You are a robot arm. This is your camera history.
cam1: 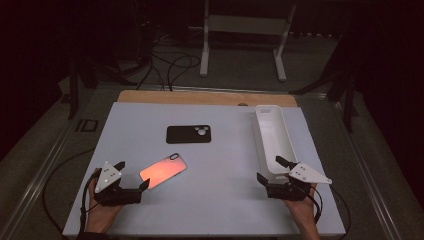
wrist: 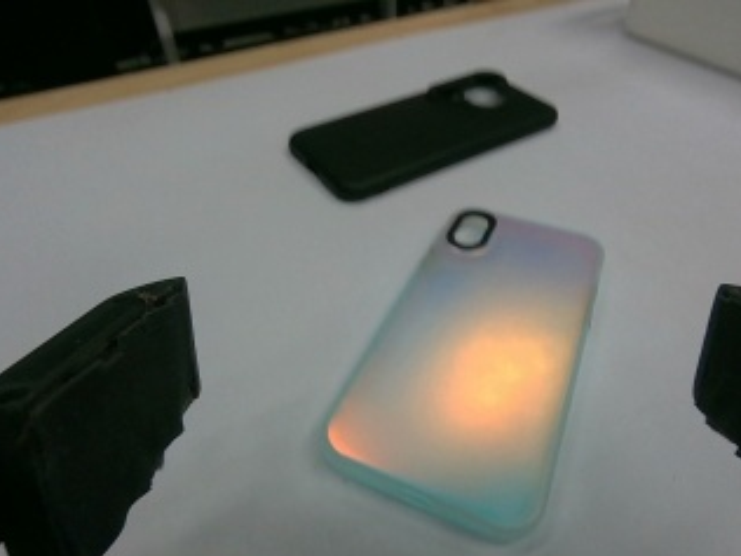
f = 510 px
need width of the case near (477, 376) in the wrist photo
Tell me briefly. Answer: Around 7.7 cm, I'd say.
